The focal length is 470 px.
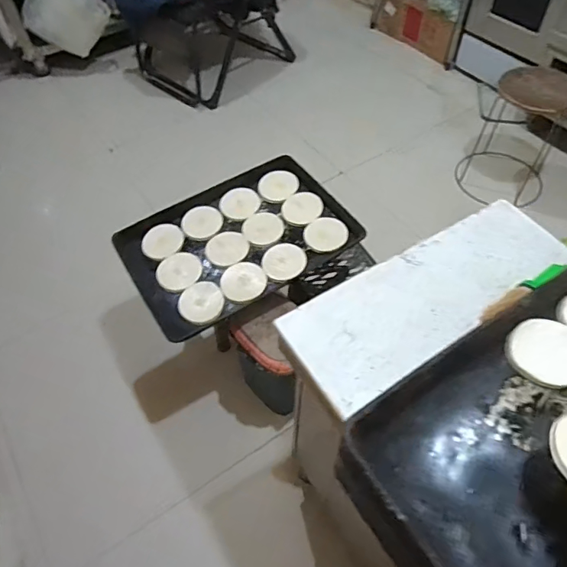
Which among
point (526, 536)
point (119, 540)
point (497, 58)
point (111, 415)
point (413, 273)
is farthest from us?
point (497, 58)

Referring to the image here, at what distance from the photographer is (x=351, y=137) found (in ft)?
7.373

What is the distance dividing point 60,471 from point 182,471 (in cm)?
38.6

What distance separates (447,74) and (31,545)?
254.5 cm

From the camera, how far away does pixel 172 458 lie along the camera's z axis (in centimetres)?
138.2

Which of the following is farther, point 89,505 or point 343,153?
point 343,153

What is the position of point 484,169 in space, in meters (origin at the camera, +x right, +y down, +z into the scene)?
(0.799, -0.458, 1.917)

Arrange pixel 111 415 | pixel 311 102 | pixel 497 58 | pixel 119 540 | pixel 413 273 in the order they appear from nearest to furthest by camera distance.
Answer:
pixel 413 273
pixel 119 540
pixel 111 415
pixel 497 58
pixel 311 102

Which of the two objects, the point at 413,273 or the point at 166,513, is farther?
the point at 166,513

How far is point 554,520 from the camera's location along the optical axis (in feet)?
1.571

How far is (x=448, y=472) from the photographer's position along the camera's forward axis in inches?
20.02

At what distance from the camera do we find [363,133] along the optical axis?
2253mm

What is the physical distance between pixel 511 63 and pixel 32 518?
248.4cm

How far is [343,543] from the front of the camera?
1220 mm

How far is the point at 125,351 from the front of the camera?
158.2cm

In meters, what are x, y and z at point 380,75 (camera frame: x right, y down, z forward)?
(0.503, -1.086, 2.464)

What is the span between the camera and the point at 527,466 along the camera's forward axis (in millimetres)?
511

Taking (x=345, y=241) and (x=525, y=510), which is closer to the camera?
(x=525, y=510)

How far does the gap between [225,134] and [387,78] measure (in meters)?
0.894

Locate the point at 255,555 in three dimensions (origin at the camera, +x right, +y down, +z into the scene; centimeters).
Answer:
(-7.5, 70.6, 124.1)

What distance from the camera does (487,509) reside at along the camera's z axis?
1.605ft

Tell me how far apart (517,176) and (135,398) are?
163.8 cm

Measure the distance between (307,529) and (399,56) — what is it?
7.531ft
